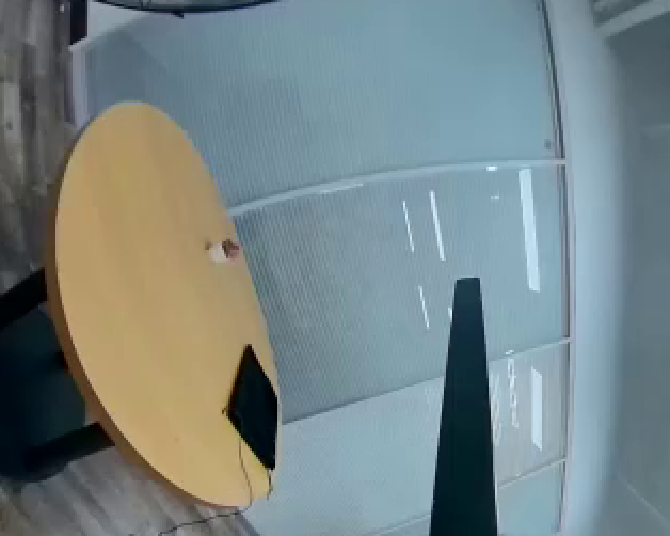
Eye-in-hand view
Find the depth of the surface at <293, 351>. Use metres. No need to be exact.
1.72 metres
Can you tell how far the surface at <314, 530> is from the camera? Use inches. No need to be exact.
72 inches
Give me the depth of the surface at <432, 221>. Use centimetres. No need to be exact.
165 centimetres
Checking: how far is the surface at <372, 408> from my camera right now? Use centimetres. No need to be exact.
175 centimetres
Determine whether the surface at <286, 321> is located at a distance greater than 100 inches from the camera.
no
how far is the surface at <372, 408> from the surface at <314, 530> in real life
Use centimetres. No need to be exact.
106 centimetres
